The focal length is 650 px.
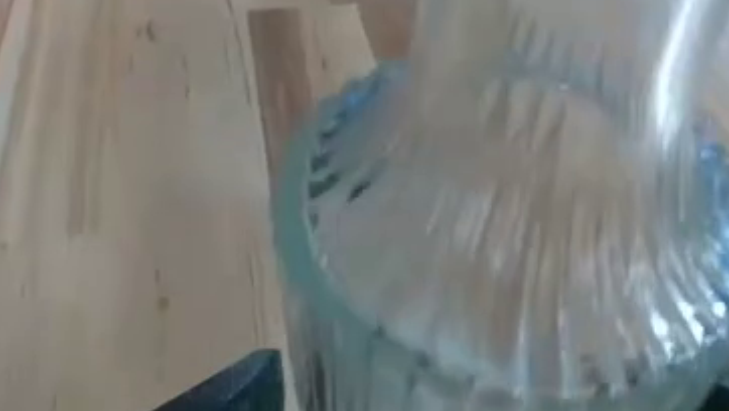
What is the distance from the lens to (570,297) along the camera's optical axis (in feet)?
0.224

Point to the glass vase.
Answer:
(522, 303)

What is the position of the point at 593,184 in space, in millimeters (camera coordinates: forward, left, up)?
(68, -24, 2)

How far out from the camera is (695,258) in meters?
0.070

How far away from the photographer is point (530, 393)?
6.7cm

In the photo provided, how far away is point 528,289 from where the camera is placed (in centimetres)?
6.8

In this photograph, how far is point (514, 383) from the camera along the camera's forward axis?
67 mm

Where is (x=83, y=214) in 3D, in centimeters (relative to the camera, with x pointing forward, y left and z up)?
(19.4, 8.0, -0.3)

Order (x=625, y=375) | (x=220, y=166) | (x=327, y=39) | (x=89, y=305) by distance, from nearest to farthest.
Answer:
(x=625, y=375) < (x=89, y=305) < (x=220, y=166) < (x=327, y=39)

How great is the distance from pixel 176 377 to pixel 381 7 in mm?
183

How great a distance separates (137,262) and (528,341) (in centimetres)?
13.8

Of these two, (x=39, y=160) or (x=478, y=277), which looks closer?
(x=478, y=277)

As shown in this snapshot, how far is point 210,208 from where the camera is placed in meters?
0.196

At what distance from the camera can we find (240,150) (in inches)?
8.47

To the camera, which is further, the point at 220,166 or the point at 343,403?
the point at 220,166

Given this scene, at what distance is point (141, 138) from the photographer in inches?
8.61

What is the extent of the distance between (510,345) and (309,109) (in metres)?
0.173
